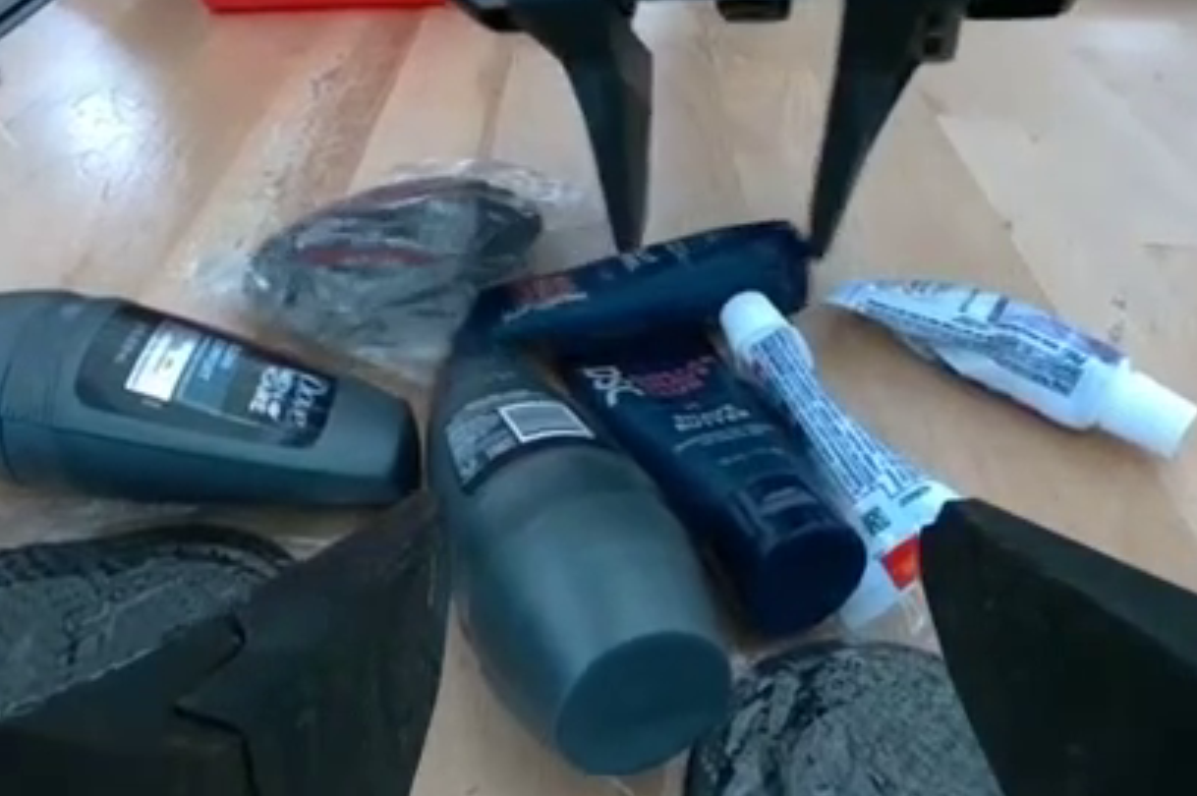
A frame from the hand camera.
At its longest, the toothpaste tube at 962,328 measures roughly 3.5in.
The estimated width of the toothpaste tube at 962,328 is 0.9in.
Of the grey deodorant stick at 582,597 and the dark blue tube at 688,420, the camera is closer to the grey deodorant stick.
